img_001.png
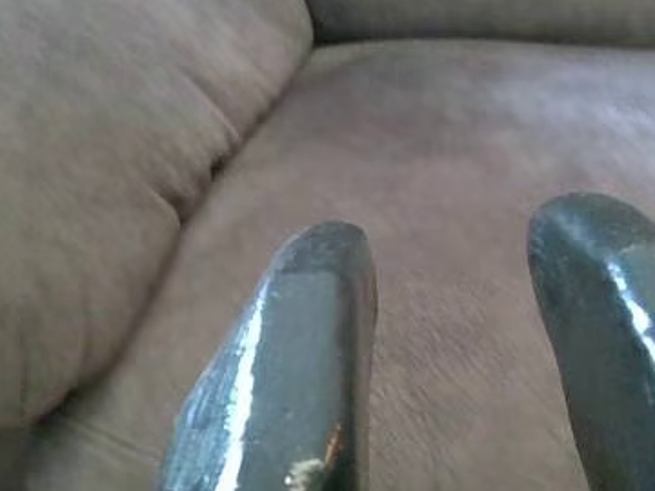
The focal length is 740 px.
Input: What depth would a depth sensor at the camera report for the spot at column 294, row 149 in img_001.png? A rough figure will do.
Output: About 45 cm from the camera.
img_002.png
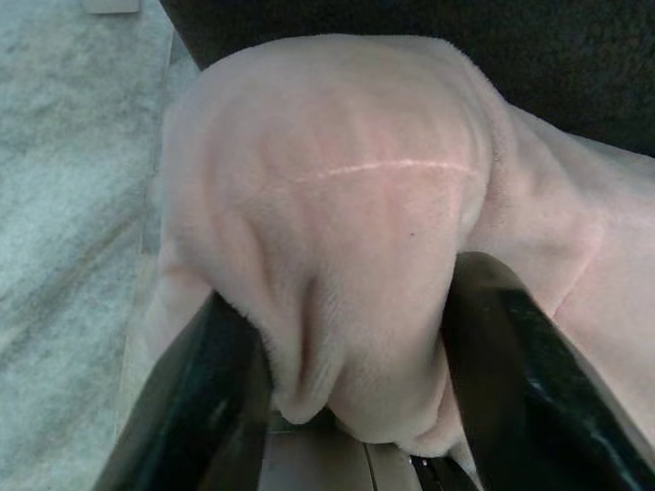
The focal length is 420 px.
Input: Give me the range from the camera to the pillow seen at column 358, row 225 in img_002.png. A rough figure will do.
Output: 7 cm, roughly.
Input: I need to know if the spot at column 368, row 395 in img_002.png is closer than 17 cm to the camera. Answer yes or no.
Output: yes
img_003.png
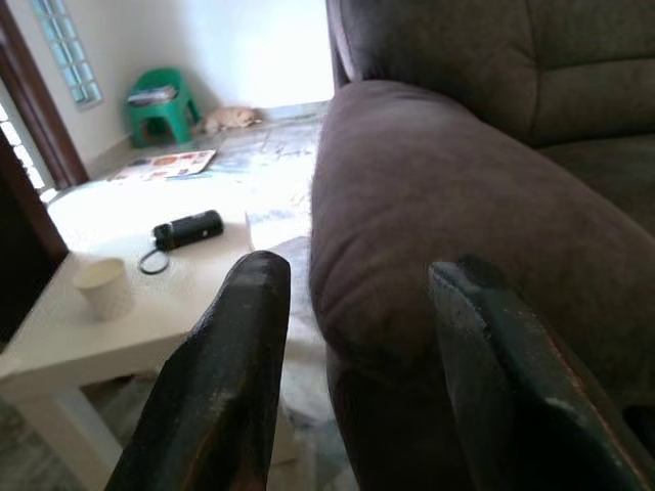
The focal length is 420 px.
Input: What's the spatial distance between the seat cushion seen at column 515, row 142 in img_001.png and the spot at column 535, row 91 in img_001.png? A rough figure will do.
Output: Approximately 9 cm.
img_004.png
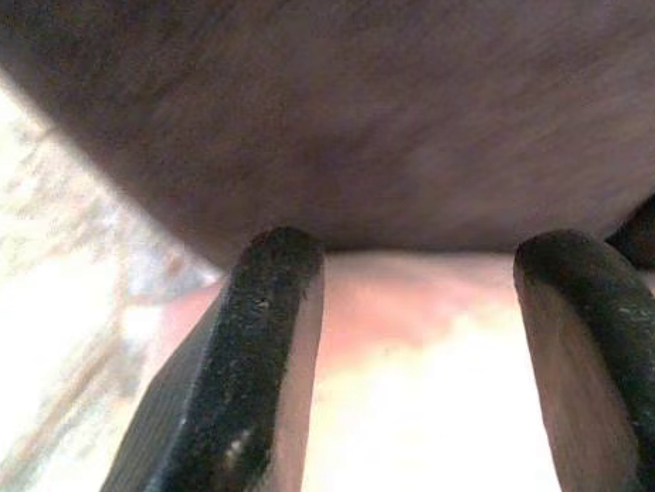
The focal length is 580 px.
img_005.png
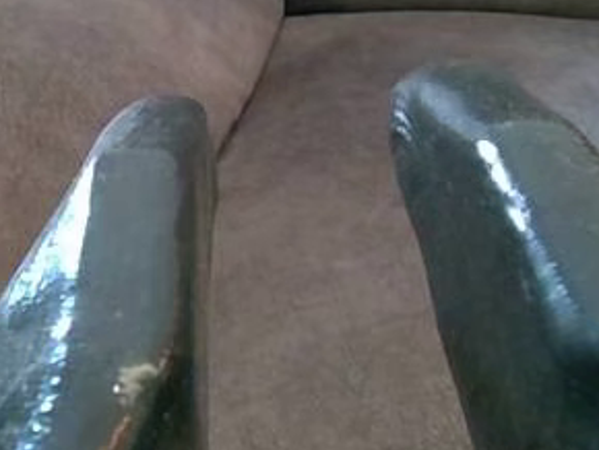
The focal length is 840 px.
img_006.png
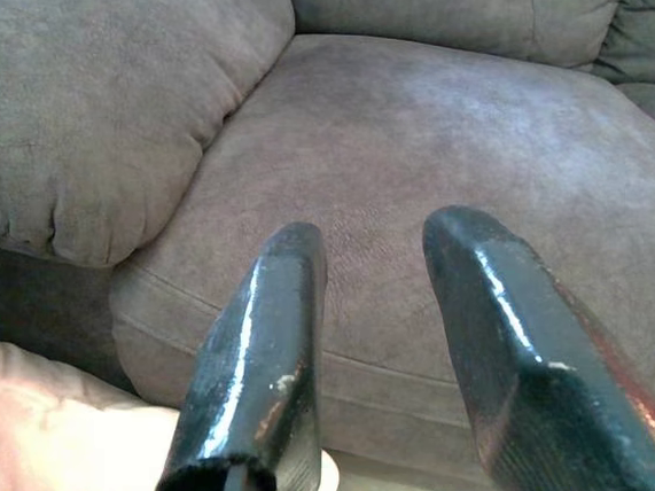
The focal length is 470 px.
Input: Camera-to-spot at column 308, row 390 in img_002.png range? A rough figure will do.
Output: 7 cm or so.
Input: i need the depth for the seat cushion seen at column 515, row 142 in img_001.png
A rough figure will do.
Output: 44 cm from the camera.
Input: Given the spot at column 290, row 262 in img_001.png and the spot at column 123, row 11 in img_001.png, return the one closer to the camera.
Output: The spot at column 290, row 262 in img_001.png, I think.
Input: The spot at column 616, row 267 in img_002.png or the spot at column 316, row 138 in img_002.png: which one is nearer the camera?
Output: The spot at column 316, row 138 in img_002.png sits closer.
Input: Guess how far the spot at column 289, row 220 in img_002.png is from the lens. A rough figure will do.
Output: Somewhere near 6 cm.
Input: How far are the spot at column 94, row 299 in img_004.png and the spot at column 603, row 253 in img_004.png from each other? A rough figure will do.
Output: Estimated: 49 cm.
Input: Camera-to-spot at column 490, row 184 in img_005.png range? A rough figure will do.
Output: That's 7 cm.
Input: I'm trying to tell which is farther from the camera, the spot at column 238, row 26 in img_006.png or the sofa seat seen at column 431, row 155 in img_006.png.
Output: The spot at column 238, row 26 in img_006.png is further.
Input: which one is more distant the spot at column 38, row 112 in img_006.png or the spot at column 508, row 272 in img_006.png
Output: That's the spot at column 38, row 112 in img_006.png.
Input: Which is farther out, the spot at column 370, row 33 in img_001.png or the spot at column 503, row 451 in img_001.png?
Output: The spot at column 370, row 33 in img_001.png, it's more distant.
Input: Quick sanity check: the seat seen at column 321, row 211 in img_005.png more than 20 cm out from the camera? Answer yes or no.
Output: yes
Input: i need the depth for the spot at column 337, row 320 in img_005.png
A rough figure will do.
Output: It's roughly 38 cm from the lens.
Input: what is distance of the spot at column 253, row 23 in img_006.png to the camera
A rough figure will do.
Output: The spot at column 253, row 23 in img_006.png sits about 52 cm away.
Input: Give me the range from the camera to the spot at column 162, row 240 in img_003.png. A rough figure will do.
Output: 72 cm from the camera.
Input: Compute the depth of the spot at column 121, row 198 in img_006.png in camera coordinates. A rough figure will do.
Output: It's 30 cm away.
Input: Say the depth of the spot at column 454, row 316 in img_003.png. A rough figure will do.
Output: I'd say 8 cm.
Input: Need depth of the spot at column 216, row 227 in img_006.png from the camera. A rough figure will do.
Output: About 36 cm from the camera.
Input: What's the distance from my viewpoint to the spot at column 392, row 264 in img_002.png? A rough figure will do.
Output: That's 7 cm.
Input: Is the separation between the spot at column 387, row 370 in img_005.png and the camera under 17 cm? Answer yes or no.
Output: no
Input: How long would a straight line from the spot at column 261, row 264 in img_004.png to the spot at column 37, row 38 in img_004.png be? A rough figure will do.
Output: Around 6 cm, point to point.
